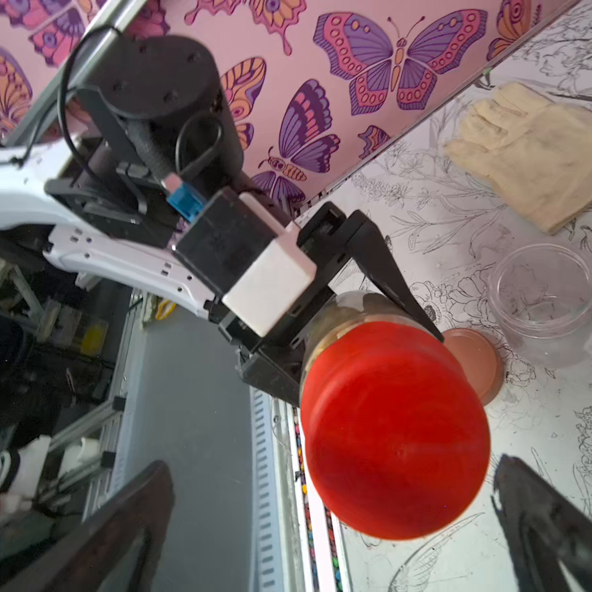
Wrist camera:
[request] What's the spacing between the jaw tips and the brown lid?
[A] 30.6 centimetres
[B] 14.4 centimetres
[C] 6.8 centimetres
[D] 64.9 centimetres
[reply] [A]
